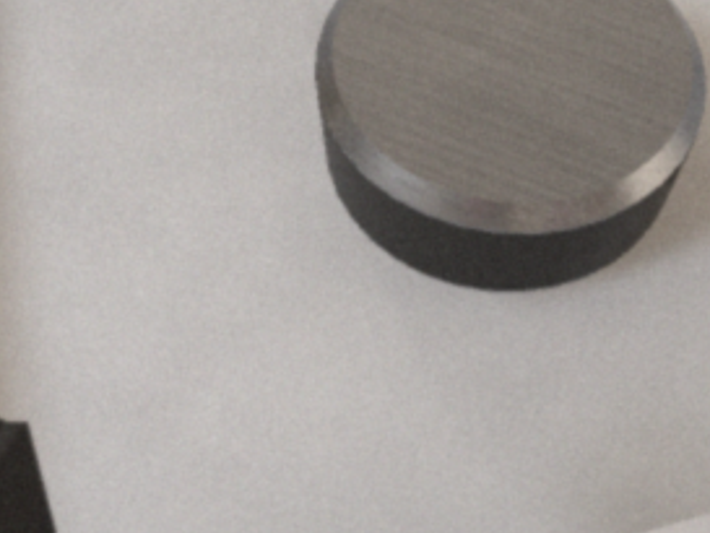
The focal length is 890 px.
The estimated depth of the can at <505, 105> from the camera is 181 millimetres.
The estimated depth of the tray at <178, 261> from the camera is 209 millimetres.
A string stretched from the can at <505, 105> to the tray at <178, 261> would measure 83 millimetres.
